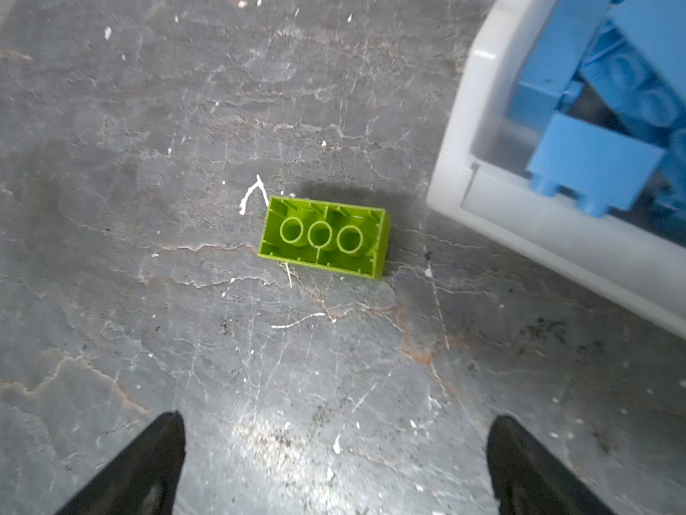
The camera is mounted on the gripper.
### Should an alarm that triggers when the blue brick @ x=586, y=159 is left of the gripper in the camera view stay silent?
yes

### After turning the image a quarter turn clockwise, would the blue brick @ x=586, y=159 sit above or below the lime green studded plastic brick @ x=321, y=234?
below

